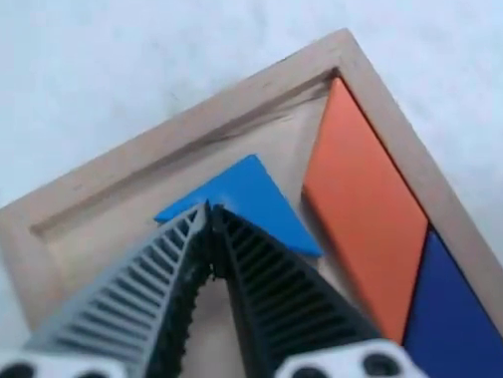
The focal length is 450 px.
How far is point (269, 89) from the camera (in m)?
0.138
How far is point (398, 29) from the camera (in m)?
0.148
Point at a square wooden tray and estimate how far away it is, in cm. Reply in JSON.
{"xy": [167, 132], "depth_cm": 13.7}
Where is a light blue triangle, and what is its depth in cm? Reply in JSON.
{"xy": [253, 189], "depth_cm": 13.1}
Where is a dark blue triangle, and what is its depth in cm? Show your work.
Pixel: (461, 317)
Endpoints: (406, 347), (479, 302)
Apparent size = sqrt((479 - 406)**2 + (347 - 302)**2) = 86 px
Actual size ~ 2.2 cm
Distance = focal length * actual size / apparent size = 450 * 2.2 / 86 = 11.5 cm
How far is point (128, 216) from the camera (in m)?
0.139
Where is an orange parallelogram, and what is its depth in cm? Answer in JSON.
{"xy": [361, 197], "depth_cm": 12.5}
